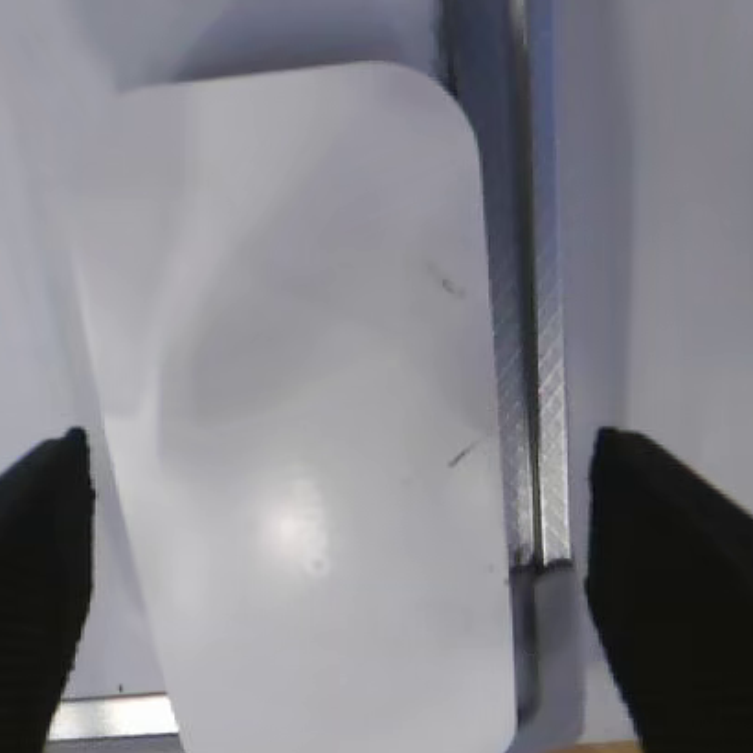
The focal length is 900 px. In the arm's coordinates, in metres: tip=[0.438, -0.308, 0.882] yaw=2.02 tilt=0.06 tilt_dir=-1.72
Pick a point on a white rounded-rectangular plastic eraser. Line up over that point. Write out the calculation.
White rounded-rectangular plastic eraser: pixel (313, 430)
Going straight down, the gripper lands at: (338, 421)
Gap right in the picture ≈ -0.004 m
Gap up in the picture ≈ -0.001 m
Picture right, in the arm's axes = (cos(yaw), sin(yaw)) = (cos(2.02), sin(2.02)) = (-0.434, 0.901)
Picture up, in the arm's axes = (-sin(yaw), cos(yaw)) = (-0.901, -0.434)
Move = gap right · picture right + gap up · picture up = -0.004 · (-0.434, 0.901) + (-0.001) · (-0.901, -0.434) = (0.003, -0.003) m
New position = tip + move = (0.438, -0.308) + (0.003, -0.003) = (0.441, -0.311) m
Distance to move = √(0.003² + (-0.003)²) = 0.004 m
Lined up already (within 0.02 m)? 0.004 < 0.02, so yes
